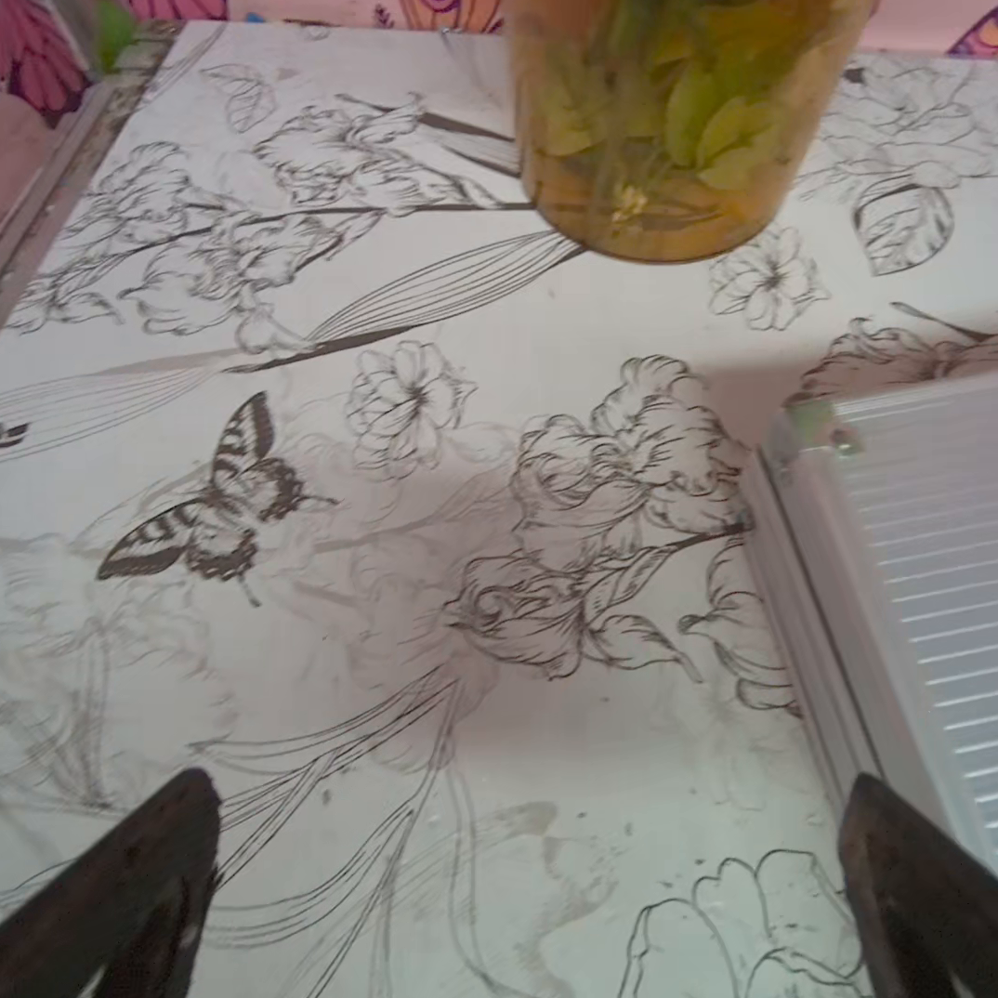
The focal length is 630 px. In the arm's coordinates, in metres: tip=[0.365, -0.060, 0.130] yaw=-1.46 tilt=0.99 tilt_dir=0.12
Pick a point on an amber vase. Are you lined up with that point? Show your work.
Amber vase: at (683, 101)
Going straight down, the gripper lands at: (535, 826)
Gap right in the picture ≈ 0.061 m
Gap up in the picture ≈ 0.229 m
Picture right, in the arm's axes = (cos(yaw), sin(yaw)) = (cos(-1.46), sin(-1.46)) = (0.111, -0.994)
Picture up, in the arm's axes = (-sin(yaw), cos(yaw)) = (0.994, 0.111)
Move = gap right * picture right + gap up * picture up = 0.061 * (0.111, -0.994) + 0.229 * (0.994, 0.111) = (0.234, -0.035) m
Target = tip + move = (0.365, -0.060) + (0.234, -0.035) = (0.599, -0.095) m
Length of the move = sqrt(0.234^2 + (-0.035)^2) = 0.237 m
Lined up (within 0.02 m)? 0.237 >= 0.02, so no
